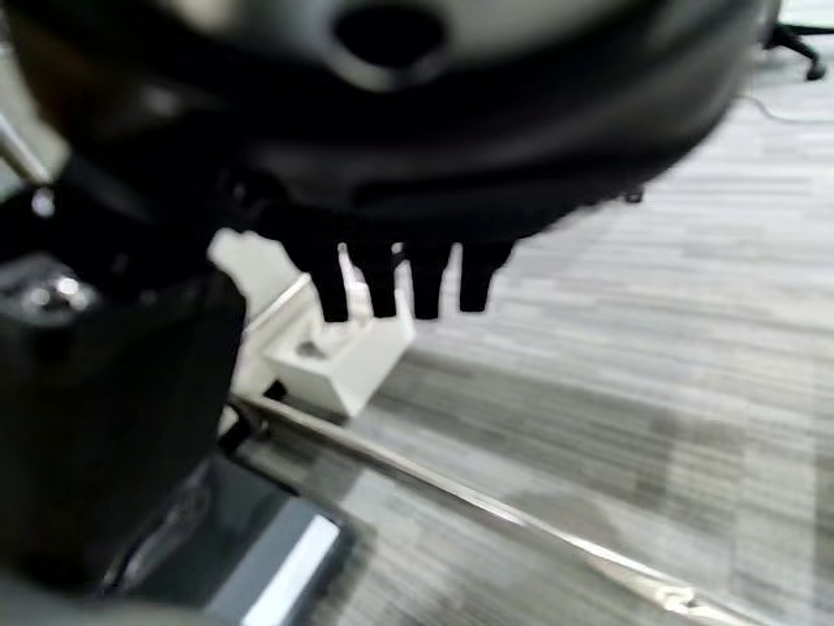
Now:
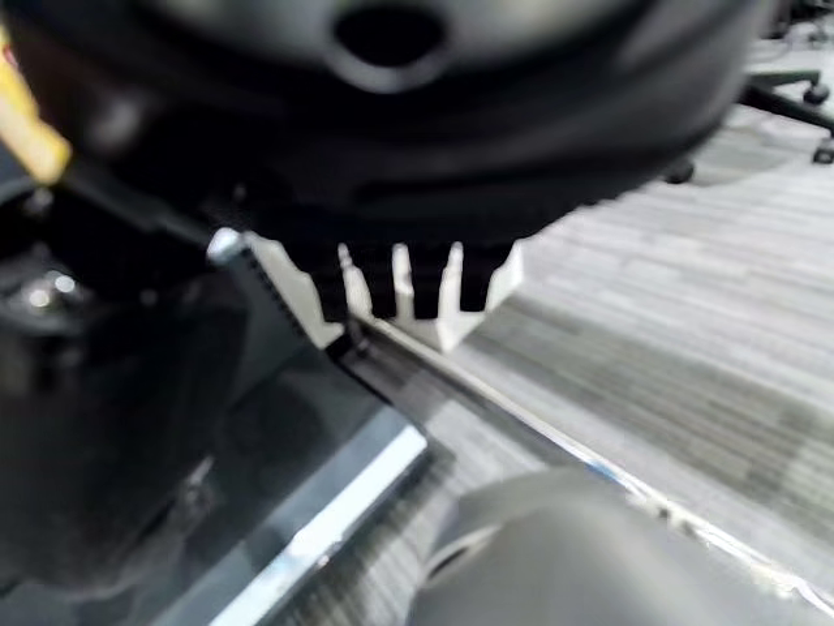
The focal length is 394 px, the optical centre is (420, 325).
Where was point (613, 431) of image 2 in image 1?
[518, 468]
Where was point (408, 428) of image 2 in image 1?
[318, 517]
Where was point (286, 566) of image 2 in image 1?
out of view
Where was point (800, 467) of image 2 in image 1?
[676, 469]
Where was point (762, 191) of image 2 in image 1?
[595, 231]
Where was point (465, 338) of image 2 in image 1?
[370, 400]
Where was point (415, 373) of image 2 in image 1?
[321, 449]
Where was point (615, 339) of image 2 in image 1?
[505, 378]
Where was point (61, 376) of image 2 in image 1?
on the gripper
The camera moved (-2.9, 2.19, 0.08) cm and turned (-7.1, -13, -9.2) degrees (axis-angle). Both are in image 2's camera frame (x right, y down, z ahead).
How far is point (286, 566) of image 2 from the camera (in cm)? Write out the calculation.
In image 1: out of view, so can't triangulate
Depth by eye ~ 47.1 cm
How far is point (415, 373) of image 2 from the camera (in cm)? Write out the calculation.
In image 1: (321, 449)
Lens distortion: small
Corrected for the turn = (321, 449) rotated by (7.1, 13, 9.2) degrees = (400, 385)
Disparity in x = 400 - 415 = -15 px
Pixels from centre = 400 - 420 = -20 px
Depth = (focal length * move right - pixels from centre * move ahead) / disparity = (394 * (-2.9) - (-20) * 0.08) / (-15) = (-1142.6 - (-1.6)) / (-15) = -1141 / (-15) = 76.1 cm
